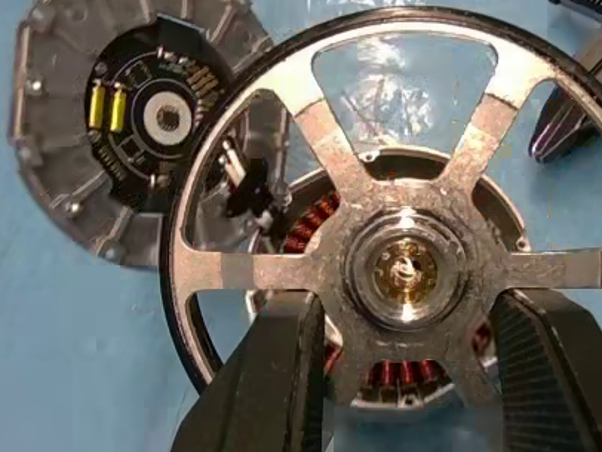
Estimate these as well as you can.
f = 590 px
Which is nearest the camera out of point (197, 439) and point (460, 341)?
point (197, 439)
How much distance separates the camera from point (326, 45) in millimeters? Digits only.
103
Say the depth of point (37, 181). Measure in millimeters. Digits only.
152
